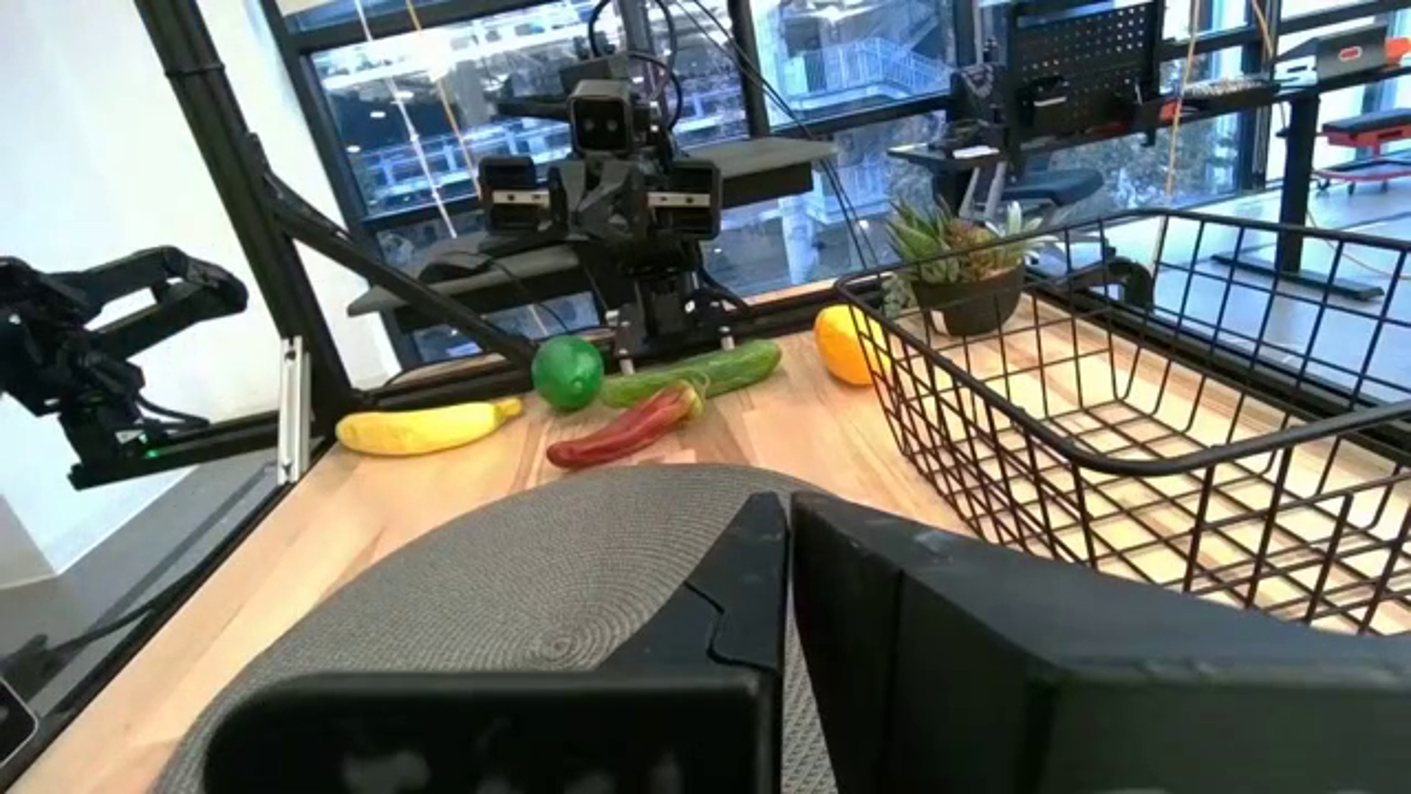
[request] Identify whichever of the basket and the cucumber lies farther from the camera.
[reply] cucumber
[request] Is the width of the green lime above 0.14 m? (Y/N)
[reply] N
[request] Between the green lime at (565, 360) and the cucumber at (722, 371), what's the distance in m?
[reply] 0.147
